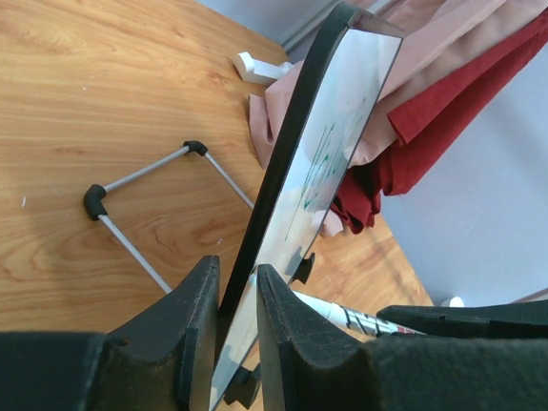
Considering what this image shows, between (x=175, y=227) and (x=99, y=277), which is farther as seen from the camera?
(x=175, y=227)

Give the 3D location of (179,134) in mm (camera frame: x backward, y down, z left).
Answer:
(-384, -66, 90)

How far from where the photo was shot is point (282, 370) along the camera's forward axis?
0.063 metres

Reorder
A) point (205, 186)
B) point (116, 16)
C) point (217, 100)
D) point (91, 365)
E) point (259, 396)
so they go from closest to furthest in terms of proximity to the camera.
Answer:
point (91, 365) < point (259, 396) < point (205, 186) < point (116, 16) < point (217, 100)

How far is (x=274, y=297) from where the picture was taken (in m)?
0.104

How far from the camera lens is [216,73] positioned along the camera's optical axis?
20.77 inches

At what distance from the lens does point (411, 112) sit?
458 mm

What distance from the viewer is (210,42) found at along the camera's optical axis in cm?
56.1

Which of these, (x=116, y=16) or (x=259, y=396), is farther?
(x=116, y=16)

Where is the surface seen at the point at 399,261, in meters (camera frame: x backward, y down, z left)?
(-0.751, 0.101, -0.221)

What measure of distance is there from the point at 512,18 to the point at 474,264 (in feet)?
1.661

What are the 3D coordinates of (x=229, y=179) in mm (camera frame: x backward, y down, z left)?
(-408, -25, 45)

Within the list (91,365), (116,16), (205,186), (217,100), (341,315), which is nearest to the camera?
(91,365)

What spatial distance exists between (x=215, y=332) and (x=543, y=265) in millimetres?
809

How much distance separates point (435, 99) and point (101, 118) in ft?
1.122

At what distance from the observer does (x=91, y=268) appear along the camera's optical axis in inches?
9.19

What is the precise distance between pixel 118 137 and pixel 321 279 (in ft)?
0.887

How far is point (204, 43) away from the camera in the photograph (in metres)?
0.542

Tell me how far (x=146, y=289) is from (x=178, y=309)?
0.589 feet

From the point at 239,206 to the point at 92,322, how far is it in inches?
8.21

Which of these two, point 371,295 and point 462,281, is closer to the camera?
point 371,295

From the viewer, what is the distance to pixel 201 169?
383mm

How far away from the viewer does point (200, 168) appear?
0.384 metres
